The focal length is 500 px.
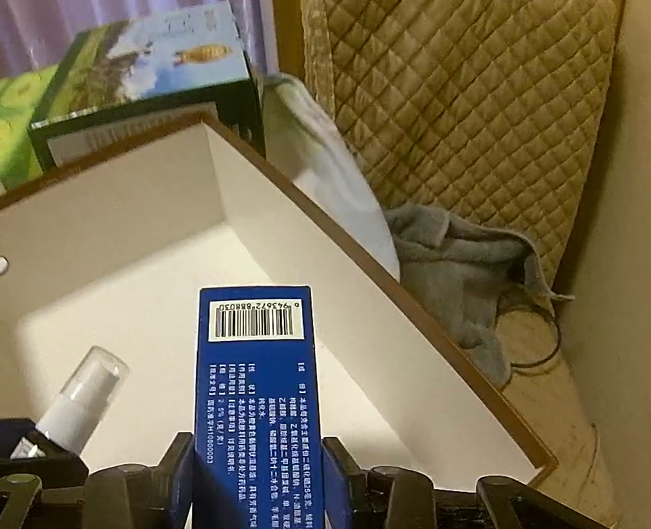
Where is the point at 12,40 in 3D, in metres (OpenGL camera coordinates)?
(-0.871, 0.690, -1.166)

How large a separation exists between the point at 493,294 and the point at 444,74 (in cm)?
34.4

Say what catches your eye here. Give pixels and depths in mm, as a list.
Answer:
- grey cloth (462, 271): 690 mm
- dark green carton (151, 75): 412 mm
- quilted beige cover (454, 68): 574 mm
- tall blue carton (255, 400): 136 mm
- spray bottle (79, 396): 173 mm

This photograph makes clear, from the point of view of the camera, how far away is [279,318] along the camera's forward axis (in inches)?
6.07

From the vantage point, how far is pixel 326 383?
13.16 inches

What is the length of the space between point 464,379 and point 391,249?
0.226 metres

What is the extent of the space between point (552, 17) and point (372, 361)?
0.507 meters

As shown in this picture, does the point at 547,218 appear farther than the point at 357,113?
Yes

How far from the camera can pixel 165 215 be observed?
0.412m

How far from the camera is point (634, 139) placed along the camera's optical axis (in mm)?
628

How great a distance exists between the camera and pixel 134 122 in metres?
0.395

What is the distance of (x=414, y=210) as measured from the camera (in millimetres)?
668

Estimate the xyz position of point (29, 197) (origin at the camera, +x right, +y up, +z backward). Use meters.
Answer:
(-0.215, 0.056, -0.326)

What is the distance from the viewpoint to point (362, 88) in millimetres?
584

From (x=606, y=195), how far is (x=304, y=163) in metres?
0.512

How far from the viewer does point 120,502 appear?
73 millimetres

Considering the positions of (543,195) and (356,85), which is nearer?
(356,85)

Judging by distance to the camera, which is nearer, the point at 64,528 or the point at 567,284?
the point at 64,528
